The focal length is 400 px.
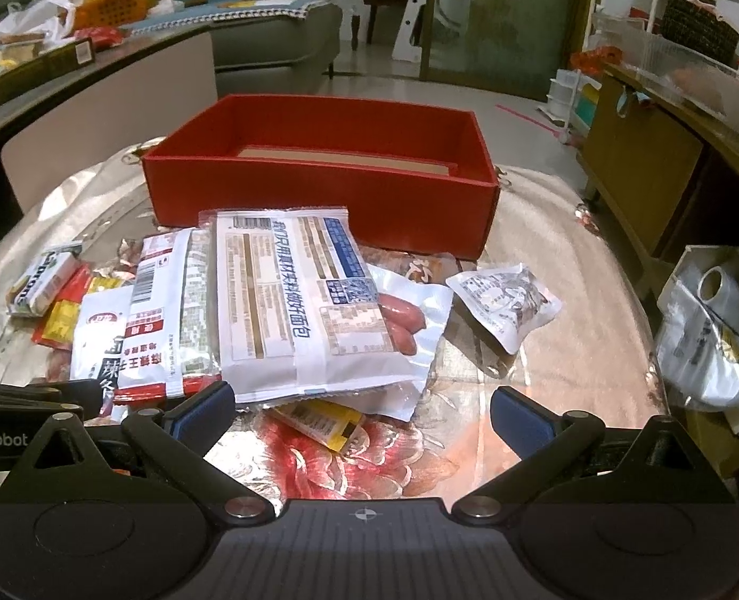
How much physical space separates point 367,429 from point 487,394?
3.02 inches

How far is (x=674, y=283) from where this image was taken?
1.421ft

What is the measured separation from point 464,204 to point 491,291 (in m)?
0.07

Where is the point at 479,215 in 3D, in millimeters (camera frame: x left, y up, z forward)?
(-82, 63, 282)

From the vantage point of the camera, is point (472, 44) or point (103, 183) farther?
point (472, 44)

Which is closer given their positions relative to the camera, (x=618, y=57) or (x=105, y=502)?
(x=105, y=502)

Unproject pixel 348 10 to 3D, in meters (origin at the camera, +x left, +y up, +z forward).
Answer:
(0.072, 1.042, 1.151)

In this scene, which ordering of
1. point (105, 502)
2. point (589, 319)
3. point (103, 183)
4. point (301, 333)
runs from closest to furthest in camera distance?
point (105, 502)
point (301, 333)
point (589, 319)
point (103, 183)

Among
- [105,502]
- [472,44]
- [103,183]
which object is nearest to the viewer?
[105,502]

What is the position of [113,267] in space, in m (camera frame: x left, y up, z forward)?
(0.215, 0.027, 0.283)

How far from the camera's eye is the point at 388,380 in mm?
187

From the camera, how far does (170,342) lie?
186 millimetres

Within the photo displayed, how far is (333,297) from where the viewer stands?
0.21 m

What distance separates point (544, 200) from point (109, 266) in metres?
0.44

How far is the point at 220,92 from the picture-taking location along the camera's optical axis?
0.86 meters

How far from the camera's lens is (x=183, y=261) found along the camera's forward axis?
0.22m

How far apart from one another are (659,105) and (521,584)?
77.6 cm

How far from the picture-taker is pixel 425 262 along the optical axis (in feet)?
1.01

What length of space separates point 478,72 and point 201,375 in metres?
1.98

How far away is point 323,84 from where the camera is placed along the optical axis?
157.3cm

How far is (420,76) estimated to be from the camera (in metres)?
1.68

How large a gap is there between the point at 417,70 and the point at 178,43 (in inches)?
63.99

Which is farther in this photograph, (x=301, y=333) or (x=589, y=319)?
(x=589, y=319)
